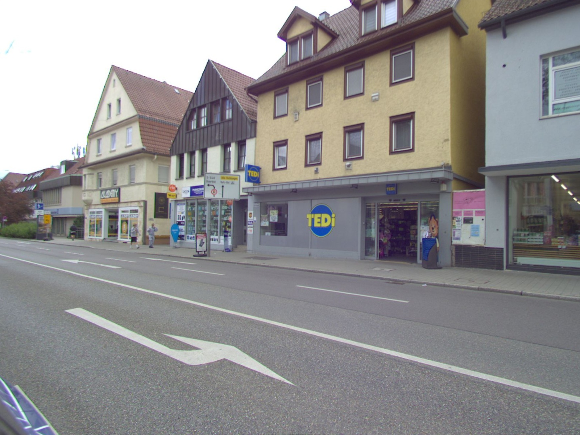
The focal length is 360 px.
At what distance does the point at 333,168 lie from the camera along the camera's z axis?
53.3 feet

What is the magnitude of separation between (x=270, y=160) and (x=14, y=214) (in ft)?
174

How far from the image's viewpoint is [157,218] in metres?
29.0

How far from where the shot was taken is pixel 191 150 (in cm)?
2401

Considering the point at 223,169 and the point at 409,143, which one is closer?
the point at 409,143

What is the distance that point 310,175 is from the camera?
1715 centimetres

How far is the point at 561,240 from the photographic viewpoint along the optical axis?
11.2 metres

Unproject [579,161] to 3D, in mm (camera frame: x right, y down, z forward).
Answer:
(7637, -1433, 9329)

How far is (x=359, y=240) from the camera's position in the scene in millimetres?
15133

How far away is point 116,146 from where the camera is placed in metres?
32.2

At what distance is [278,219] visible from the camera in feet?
61.1

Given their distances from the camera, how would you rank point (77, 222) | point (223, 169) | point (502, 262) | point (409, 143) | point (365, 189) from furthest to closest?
point (77, 222) → point (223, 169) → point (365, 189) → point (409, 143) → point (502, 262)

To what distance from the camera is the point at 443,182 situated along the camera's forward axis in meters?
12.8

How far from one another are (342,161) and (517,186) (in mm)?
6774

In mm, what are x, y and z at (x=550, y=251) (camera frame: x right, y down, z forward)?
(8241, 1049, 11214)

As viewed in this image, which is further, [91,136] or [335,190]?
[91,136]

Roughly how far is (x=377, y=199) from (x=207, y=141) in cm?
1237

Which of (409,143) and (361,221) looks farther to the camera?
(361,221)

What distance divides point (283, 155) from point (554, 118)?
462 inches

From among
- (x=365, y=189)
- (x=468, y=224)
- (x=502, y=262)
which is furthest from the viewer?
(x=365, y=189)

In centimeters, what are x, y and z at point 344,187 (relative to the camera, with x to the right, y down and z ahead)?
(235, -125, 1557)

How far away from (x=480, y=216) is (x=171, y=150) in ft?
67.9

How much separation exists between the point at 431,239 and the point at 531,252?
10.6ft
